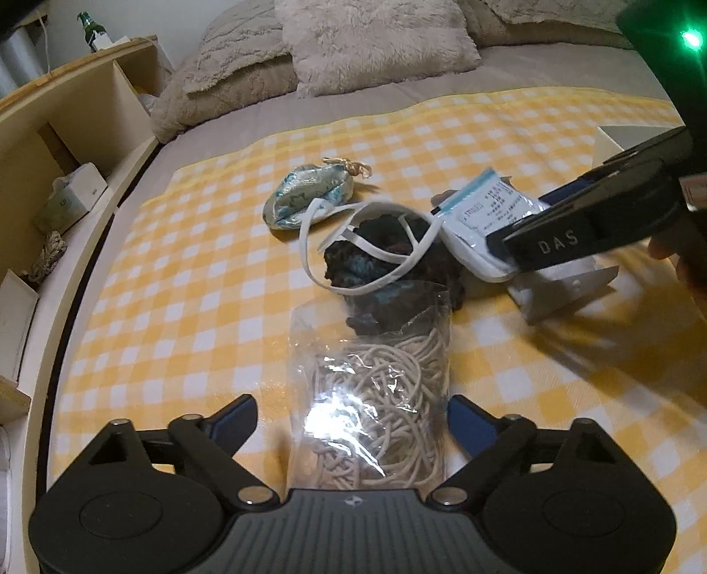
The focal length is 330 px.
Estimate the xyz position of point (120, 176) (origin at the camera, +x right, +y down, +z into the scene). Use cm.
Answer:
(-46.2, -29.2, 48.8)

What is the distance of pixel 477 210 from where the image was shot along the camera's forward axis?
0.224 meters

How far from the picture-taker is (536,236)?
0.126m

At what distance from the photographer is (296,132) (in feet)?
1.344

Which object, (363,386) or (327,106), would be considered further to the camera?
(327,106)

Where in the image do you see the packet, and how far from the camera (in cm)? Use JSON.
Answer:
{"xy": [486, 207], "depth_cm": 22.0}

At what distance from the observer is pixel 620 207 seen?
0.271 ft

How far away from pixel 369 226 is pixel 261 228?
0.541 ft

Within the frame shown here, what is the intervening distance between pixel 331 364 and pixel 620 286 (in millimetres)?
208

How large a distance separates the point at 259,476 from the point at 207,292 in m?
0.162

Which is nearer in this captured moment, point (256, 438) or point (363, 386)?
point (363, 386)

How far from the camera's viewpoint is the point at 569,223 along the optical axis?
10.6cm

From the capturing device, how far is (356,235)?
163 millimetres

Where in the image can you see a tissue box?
(70, 198)

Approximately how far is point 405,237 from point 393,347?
0.058 m

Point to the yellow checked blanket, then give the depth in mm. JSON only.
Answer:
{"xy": [185, 282], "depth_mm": 272}

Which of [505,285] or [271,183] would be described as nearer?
[505,285]

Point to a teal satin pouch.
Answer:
(305,198)

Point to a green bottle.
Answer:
[90, 28]

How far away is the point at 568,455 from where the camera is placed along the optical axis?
6.4cm

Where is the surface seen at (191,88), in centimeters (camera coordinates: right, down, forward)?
(-34.0, -49.7, 50.4)

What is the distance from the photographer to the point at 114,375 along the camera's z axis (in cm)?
22.2
